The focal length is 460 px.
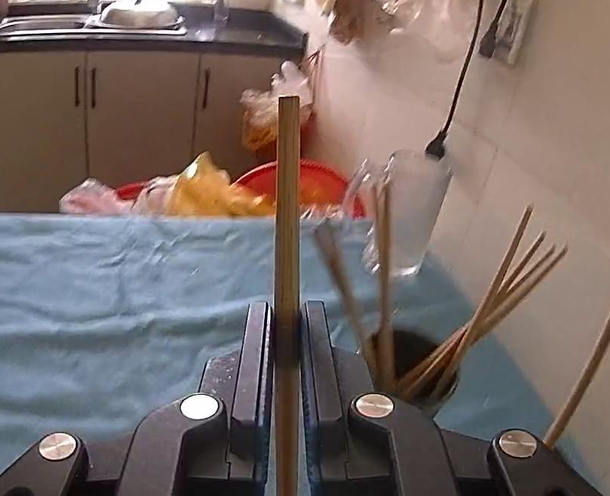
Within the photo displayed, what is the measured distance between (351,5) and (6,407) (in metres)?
1.053

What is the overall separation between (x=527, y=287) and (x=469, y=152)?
1.525 ft

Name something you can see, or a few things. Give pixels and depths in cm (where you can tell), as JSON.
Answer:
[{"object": "blue cloth", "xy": [28, 297], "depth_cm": 43.2}, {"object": "clear glass mug", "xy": [406, 214]}, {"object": "dark holder", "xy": [422, 373], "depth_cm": 35.5}, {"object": "red basin", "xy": [327, 184], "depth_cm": 102.5}, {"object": "wooden chopstick", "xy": [289, 221], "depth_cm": 12.0}]

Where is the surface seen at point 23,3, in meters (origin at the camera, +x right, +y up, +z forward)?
(-1.155, 0.971, 1.432)

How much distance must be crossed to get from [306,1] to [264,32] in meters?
0.214

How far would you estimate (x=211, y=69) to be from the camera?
4.502ft

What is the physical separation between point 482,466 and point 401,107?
91.8cm

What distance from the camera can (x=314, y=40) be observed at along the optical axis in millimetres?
1339

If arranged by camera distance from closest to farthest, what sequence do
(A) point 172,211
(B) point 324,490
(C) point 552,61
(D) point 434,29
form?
(B) point 324,490
(C) point 552,61
(D) point 434,29
(A) point 172,211

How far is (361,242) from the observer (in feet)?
2.147

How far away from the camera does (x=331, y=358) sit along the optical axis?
9.8 cm

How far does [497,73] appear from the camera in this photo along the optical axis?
64.0 centimetres

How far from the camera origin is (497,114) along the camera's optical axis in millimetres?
654

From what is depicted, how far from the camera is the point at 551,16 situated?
516 mm

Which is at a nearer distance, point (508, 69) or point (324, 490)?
point (324, 490)

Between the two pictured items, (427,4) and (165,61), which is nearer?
(427,4)

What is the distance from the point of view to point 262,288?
0.535m

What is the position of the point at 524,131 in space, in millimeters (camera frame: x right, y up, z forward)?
(323, 162, 606)
